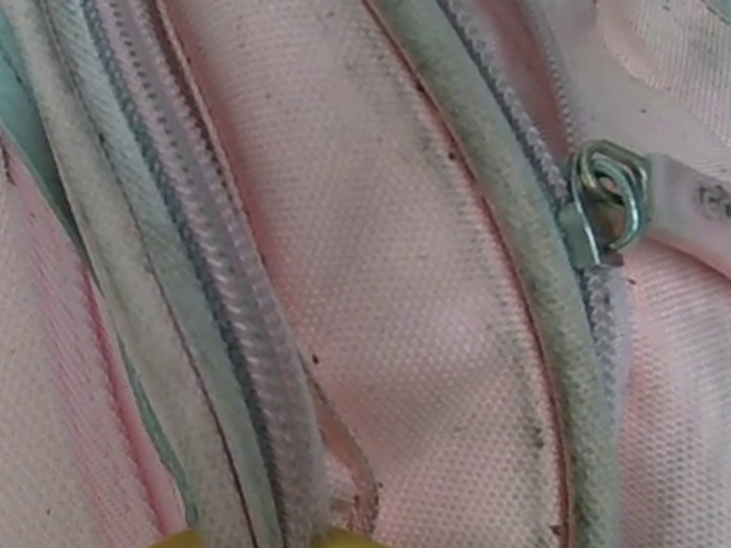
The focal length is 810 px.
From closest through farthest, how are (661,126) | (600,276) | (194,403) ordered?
(194,403)
(600,276)
(661,126)

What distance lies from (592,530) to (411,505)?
0.019m

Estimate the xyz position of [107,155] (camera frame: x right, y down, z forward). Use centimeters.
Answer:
(-2.6, -1.2, 8.0)

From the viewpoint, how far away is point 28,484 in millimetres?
121

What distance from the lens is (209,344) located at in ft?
0.247

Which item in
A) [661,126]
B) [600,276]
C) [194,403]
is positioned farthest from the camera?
[661,126]

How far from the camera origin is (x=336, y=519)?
0.291ft

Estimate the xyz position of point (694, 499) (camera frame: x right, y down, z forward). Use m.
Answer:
(0.037, 0.025, 0.097)

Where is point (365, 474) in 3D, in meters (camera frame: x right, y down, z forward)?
(0.000, 0.022, 0.091)

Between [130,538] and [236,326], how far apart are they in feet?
0.183

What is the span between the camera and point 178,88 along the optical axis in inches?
3.45

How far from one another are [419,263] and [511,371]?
0.58 inches

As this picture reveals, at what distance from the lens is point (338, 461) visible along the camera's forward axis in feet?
0.294

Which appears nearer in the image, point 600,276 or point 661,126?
point 600,276

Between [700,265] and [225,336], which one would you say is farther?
[700,265]

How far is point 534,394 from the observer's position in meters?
0.088

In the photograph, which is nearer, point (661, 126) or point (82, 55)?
point (82, 55)

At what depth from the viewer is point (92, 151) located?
7.9cm

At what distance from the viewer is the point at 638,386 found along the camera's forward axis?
0.323 ft

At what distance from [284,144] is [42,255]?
0.190ft

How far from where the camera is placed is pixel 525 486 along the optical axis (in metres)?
0.088

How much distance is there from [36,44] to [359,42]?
3.5 centimetres
